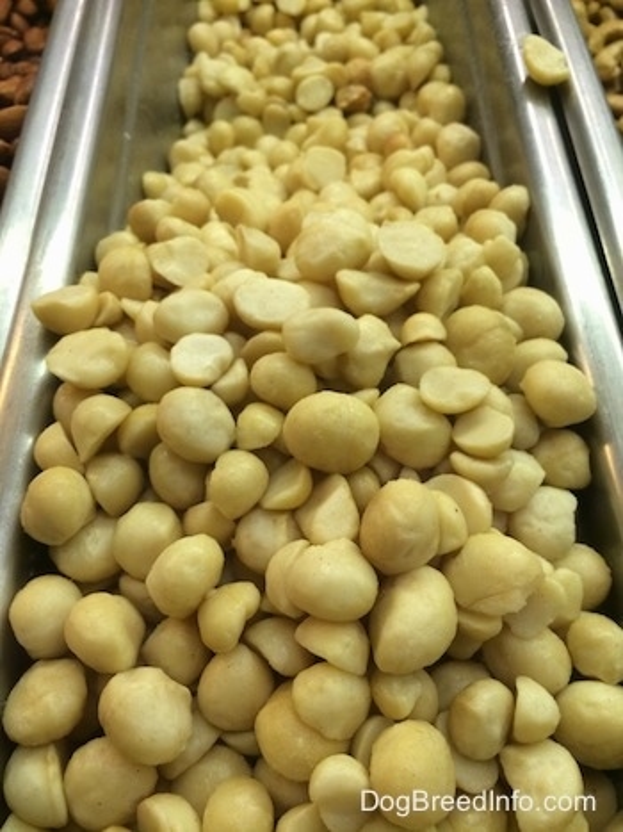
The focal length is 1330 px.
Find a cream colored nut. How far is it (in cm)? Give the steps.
Location: (412, 620)
Edges: (392, 672), (433, 569)
Size in the image = √((433 − 392)² + (672 − 569)²) = 111 px
Real size ≈ 2.0 cm
Depth = focal length × real size / size in the image = 1330 × 2.0 / 111 = 24.0 cm
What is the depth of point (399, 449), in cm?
26.4
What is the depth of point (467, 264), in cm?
29.6
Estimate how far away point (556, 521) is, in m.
0.264
